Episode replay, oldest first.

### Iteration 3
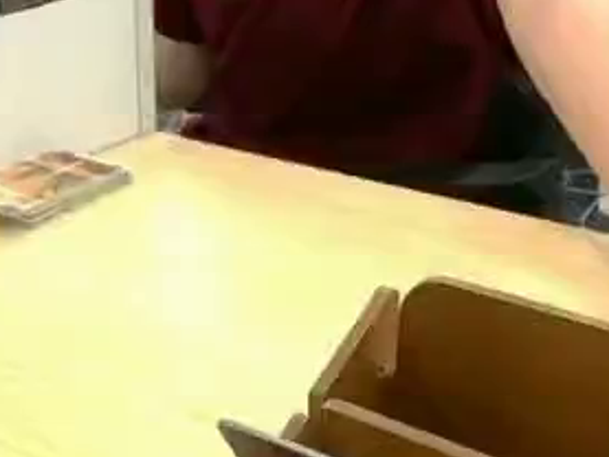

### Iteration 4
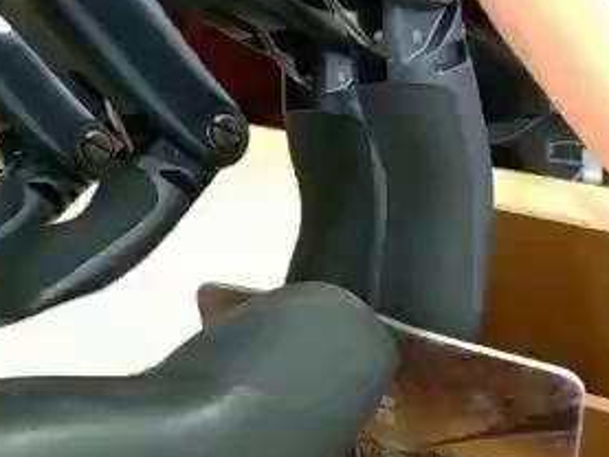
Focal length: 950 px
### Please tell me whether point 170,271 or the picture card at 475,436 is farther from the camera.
Point 170,271

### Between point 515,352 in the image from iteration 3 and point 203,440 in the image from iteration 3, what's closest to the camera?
Point 515,352 in the image from iteration 3

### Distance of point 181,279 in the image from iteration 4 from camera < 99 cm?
Yes

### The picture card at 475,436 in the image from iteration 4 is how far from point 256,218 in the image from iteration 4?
41.0 cm

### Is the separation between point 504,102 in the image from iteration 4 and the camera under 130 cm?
Yes

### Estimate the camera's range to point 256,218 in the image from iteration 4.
52.7 cm

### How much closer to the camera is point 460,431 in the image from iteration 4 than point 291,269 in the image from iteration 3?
38.6 cm

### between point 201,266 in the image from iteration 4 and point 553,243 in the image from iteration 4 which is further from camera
Point 201,266 in the image from iteration 4

